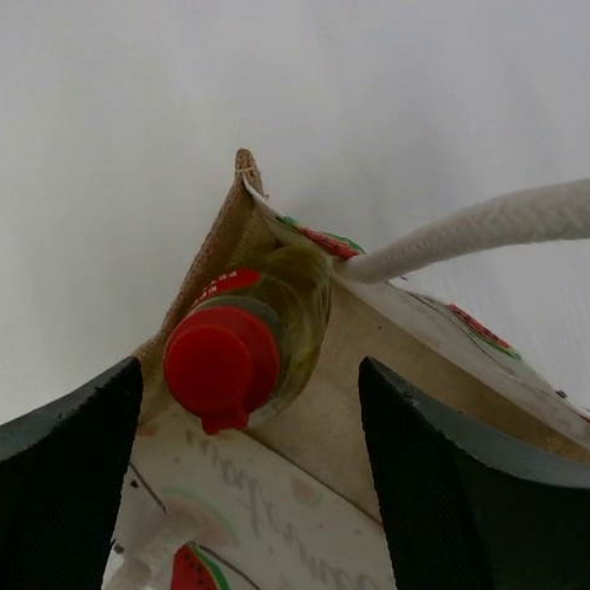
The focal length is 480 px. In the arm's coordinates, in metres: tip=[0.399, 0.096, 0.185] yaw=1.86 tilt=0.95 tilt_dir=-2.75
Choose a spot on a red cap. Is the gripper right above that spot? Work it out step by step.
Red cap: at (230, 357)
Where the gripper would land: (248, 364)
Error right in the picture ~ 0.002 m
Error up in the picture ~ 0.005 m
Picture right, in the arm's axes = (cos(yaw), sin(yaw)) = (cos(1.86), sin(1.86)) = (-0.285, 0.958)
Picture up, in the arm's axes = (-sin(yaw), cos(yaw)) = (-0.958, -0.285)
Move = error right * picture right + error up * picture up = 0.002 * (-0.285, 0.958) + 0.005 * (-0.958, -0.285) = (-0.005, 0.000) m
New position = tip + move = (0.399, 0.096) + (-0.005, 0.000) = (0.394, 0.096) m
Length of the move = sqrt((-0.005)**2 + 0.000**2) = 0.005 m
Lined up (within 0.02 m)? 0.005 < 0.02, so yes
